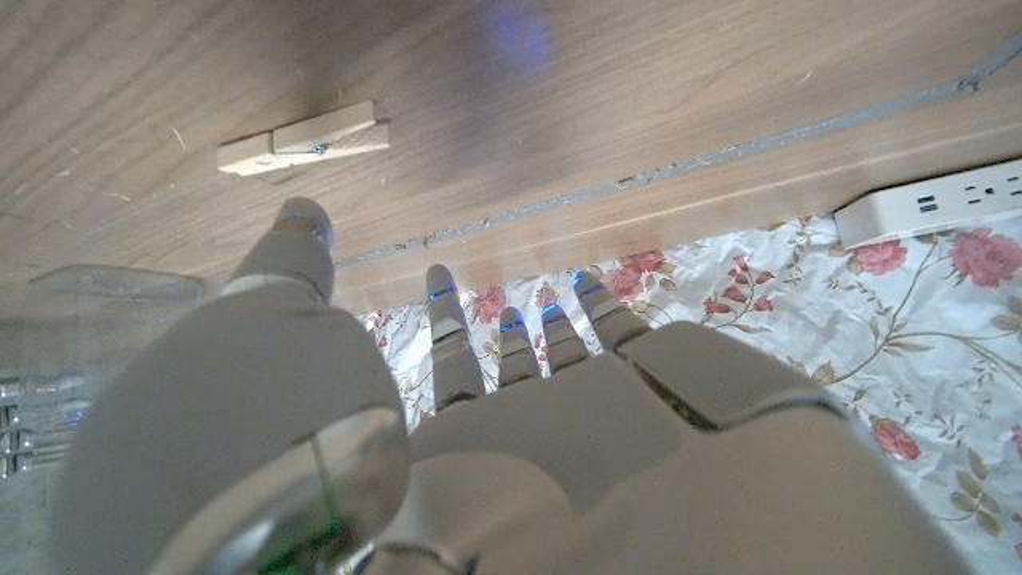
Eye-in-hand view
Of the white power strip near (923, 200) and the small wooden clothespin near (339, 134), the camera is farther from the white power strip.
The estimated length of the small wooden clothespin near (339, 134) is 0.08 m.
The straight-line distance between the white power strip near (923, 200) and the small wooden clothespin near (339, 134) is 0.53 m.
